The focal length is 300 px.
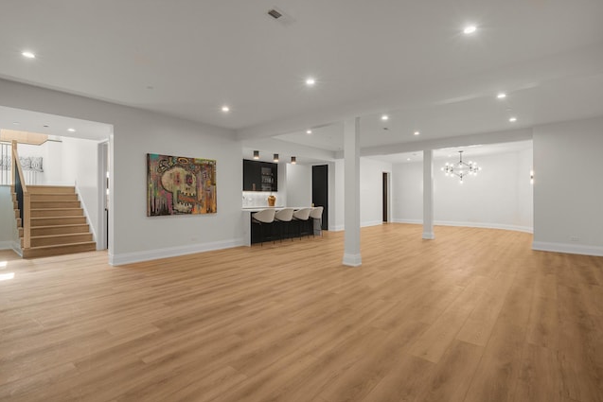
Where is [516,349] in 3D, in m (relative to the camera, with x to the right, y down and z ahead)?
(1.70, 1.18, 2.34)

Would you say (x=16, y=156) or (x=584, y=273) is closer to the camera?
(x=584, y=273)

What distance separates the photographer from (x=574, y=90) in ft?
15.2

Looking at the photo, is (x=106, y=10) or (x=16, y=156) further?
(x=16, y=156)

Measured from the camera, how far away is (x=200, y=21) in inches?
112

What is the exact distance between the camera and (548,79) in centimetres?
358

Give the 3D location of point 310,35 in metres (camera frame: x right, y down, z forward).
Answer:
(0.10, -1.74, 3.10)

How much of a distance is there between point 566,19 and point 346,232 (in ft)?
12.7

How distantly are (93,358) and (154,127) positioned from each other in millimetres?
4761

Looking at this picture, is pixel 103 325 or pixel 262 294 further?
pixel 262 294

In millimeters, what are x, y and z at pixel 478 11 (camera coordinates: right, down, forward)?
(1606, -1718, 2681)

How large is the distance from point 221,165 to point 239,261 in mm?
2634

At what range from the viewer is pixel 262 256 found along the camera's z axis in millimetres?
6041

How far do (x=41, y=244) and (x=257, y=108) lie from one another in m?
5.50

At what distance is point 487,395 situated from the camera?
1785 millimetres

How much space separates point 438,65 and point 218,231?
5523 mm

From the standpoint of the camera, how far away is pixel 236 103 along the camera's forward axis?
5.35m

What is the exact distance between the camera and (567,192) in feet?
21.3

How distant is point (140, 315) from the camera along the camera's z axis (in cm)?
304

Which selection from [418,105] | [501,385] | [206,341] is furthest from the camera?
[418,105]

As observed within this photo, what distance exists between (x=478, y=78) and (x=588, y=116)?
4201 millimetres

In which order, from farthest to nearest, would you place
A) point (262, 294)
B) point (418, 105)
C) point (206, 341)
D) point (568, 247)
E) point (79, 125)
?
1. point (568, 247)
2. point (79, 125)
3. point (418, 105)
4. point (262, 294)
5. point (206, 341)

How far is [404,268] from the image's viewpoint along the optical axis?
5050 mm
